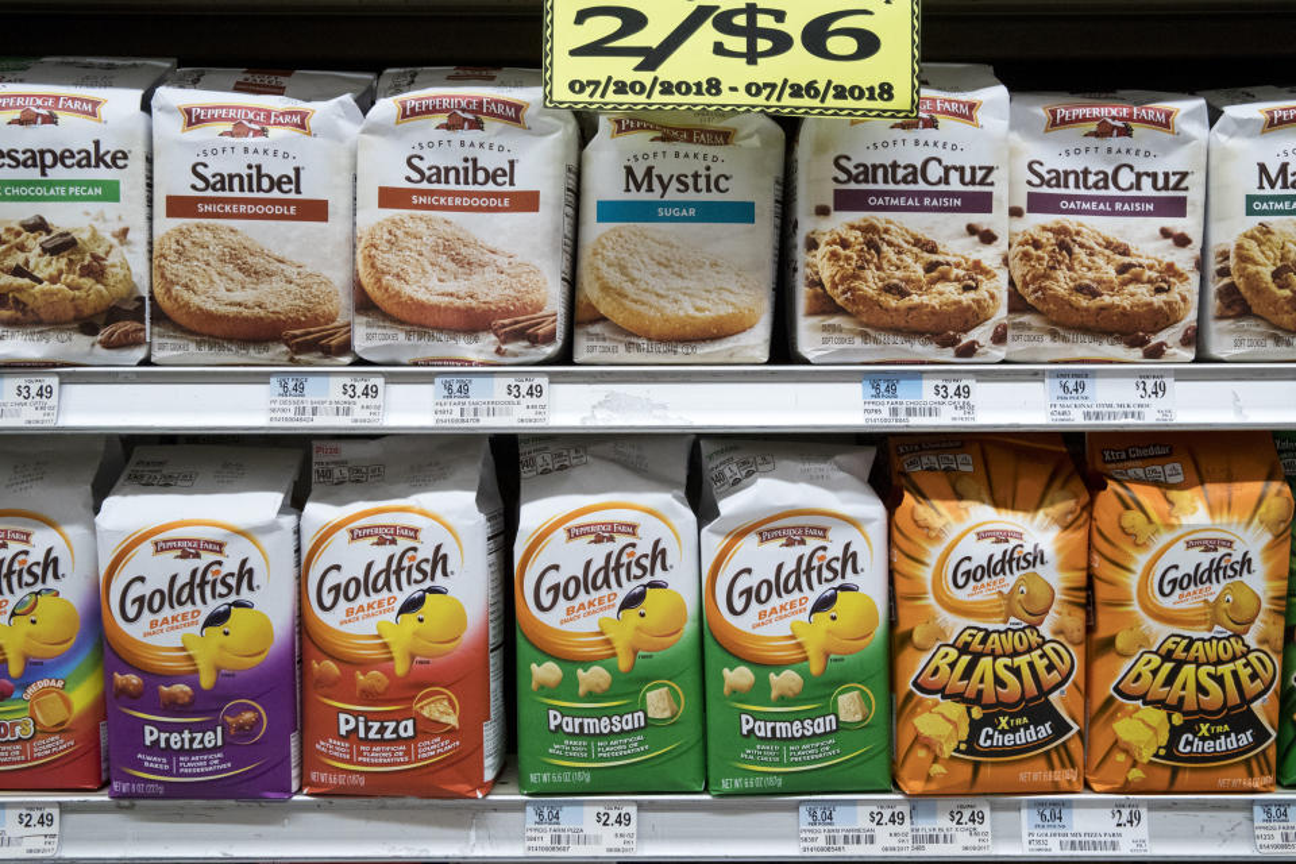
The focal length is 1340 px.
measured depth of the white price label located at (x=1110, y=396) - 82.0 centimetres
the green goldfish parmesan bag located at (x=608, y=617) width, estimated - 11.4 centimetres
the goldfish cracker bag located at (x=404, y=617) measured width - 12.5 centimetres
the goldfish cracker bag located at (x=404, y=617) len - 22.5 centimetres
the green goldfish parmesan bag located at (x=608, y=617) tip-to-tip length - 22.5 centimetres
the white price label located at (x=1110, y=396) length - 7.7 centimetres
